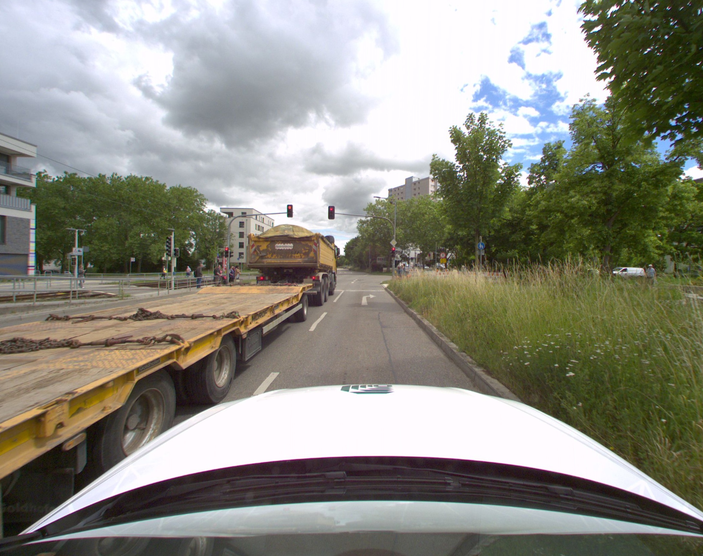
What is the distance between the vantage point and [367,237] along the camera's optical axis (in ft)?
191

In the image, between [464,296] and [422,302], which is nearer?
[464,296]

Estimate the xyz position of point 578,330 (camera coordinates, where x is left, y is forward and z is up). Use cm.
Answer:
(-263, 357, -60)

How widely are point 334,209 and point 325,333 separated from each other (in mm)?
18565

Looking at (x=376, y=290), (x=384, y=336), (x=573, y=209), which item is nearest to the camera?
(x=384, y=336)

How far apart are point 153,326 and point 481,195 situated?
11.0 meters

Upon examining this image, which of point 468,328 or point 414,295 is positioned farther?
point 414,295

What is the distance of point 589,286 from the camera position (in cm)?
772

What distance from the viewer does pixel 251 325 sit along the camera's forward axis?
14.5ft

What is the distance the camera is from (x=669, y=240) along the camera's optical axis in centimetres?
3645

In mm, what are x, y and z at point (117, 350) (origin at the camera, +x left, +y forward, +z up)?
(1789, 2497, -542)

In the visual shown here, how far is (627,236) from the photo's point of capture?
773 inches

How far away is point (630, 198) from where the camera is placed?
1618cm

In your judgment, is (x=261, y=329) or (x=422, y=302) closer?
(x=261, y=329)

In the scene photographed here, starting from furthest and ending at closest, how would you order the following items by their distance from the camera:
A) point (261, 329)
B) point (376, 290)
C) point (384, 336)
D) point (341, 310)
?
point (376, 290)
point (341, 310)
point (384, 336)
point (261, 329)

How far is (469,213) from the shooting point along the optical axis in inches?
450

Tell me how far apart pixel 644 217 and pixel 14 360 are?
75.3 feet

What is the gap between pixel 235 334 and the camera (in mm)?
4183

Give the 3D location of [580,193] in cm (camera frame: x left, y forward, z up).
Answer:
(-1253, 1651, 452)

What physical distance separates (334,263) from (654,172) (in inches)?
681

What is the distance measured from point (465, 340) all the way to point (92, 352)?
4.78 meters

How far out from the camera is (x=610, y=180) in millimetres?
16207

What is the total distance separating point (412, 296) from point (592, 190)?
1257 centimetres
